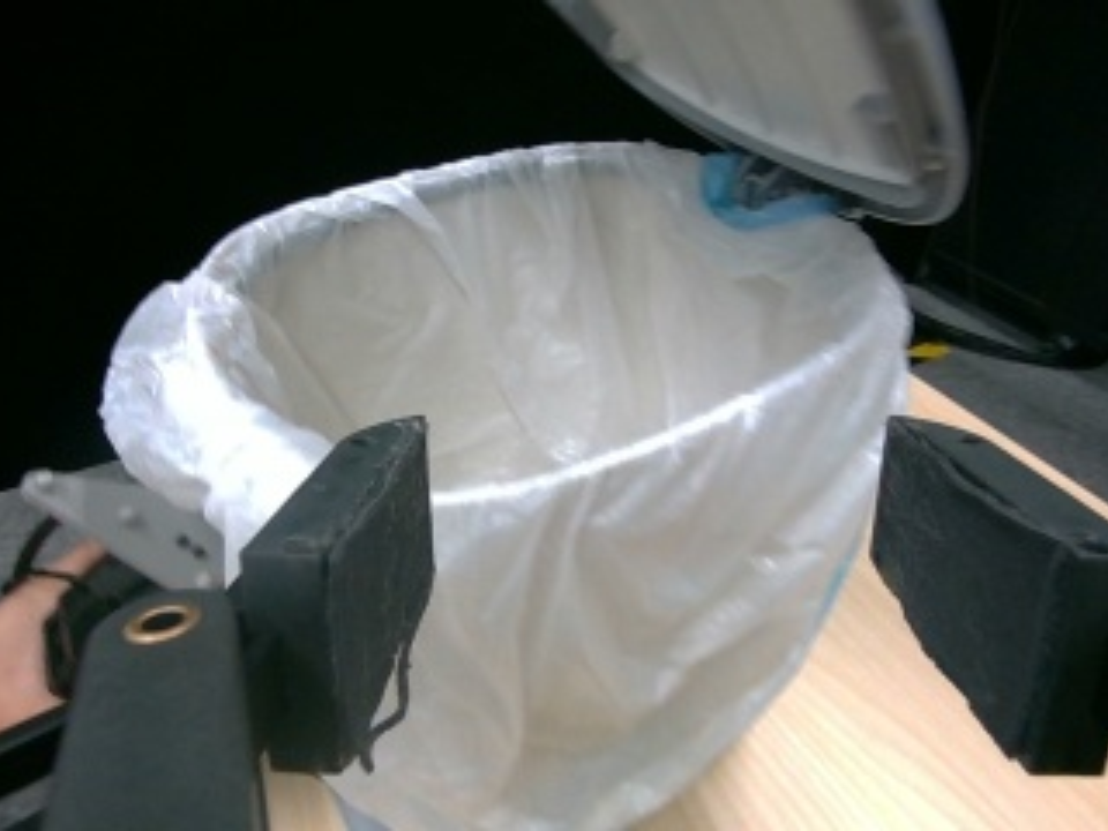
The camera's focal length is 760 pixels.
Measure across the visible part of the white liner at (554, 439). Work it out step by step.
Real span: about 24.2 cm
Opposite edges: (387, 182), (744, 731)
Apparent span = sqrt((744 - 387)^2 + (731 - 182)^2) = 655 px
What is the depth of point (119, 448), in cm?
21.0
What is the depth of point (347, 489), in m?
0.078
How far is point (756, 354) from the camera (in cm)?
28.7
